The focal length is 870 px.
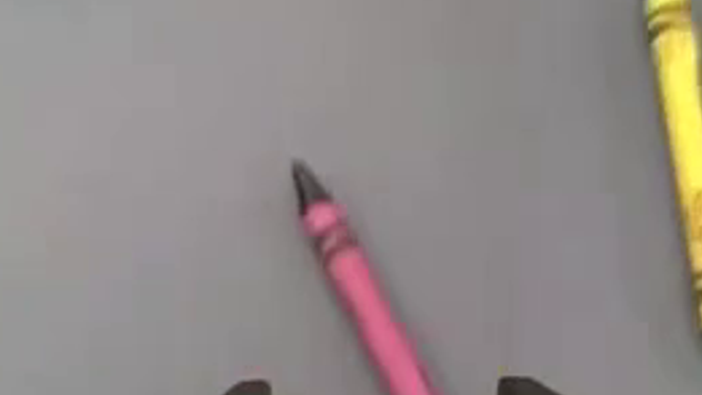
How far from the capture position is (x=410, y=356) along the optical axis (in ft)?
0.580

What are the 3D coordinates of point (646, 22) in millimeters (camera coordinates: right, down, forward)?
(66, -39, 206)

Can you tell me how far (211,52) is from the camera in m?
0.209

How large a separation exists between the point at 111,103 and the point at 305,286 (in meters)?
0.065

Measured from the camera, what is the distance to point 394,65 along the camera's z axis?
8.09 inches

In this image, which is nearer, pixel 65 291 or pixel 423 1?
pixel 65 291

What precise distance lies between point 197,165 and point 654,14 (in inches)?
4.21

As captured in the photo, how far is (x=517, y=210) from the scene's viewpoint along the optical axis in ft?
0.626

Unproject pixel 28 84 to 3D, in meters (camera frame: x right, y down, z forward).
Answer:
(-0.077, -0.027, 0.208)

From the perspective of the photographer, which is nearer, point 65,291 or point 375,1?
point 65,291

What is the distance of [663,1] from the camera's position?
20.2 cm

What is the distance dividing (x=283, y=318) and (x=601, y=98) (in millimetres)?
86

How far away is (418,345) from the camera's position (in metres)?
0.180

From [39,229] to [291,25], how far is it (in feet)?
0.247

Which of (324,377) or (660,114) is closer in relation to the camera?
(324,377)

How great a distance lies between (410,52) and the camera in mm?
206

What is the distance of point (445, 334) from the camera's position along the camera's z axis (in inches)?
7.13

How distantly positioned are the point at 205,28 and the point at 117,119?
31mm

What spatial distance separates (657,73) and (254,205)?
0.094 metres

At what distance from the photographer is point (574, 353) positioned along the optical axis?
17.9cm

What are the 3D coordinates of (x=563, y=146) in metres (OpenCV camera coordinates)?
(0.046, -0.011, 0.196)
